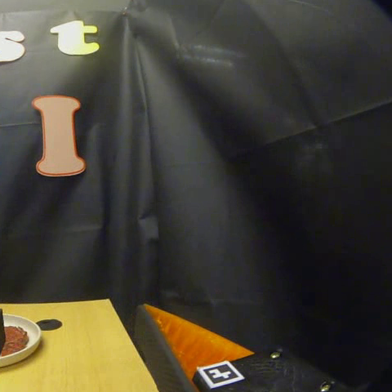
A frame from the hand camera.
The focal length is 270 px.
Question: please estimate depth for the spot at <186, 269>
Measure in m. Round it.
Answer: about 0.70 m

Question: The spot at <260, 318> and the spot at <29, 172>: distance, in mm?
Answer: about 756 mm

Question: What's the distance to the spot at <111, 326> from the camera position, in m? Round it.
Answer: about 0.41 m

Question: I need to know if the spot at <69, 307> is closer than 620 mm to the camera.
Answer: yes

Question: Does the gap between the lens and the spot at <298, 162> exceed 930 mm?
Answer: no

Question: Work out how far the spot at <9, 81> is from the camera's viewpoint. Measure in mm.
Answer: about 661 mm

